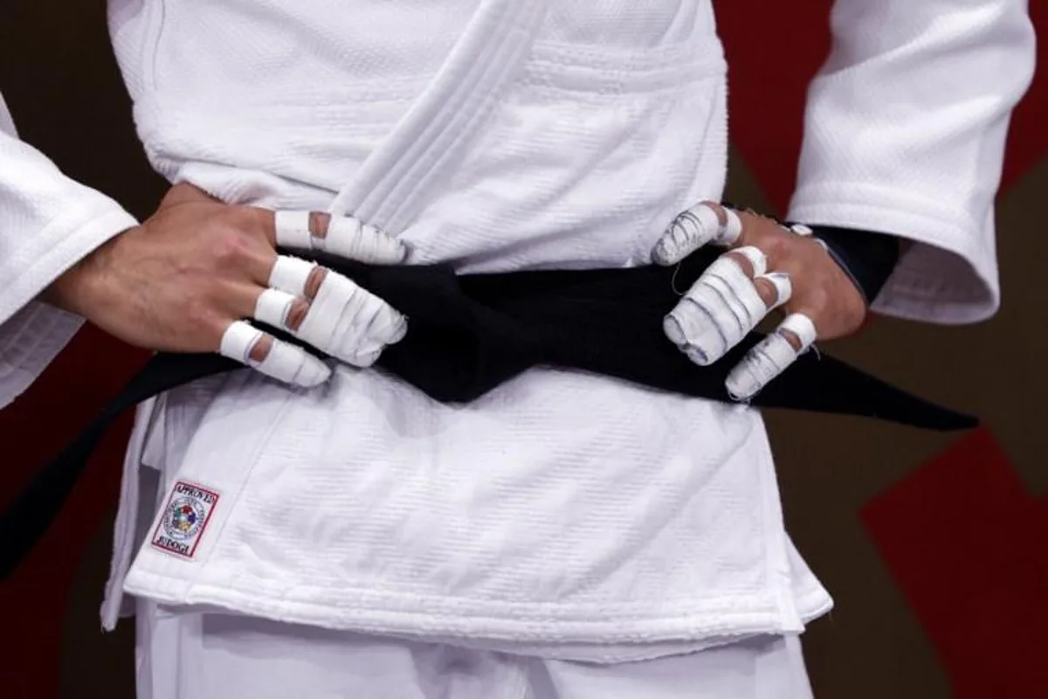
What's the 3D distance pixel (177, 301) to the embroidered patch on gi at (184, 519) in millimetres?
Approximately 125 mm.
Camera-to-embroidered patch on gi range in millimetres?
Approximately 1135 mm.
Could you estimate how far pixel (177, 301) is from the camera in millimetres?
Approximately 1143 mm.
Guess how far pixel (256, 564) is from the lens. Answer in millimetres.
Approximately 1117 mm.
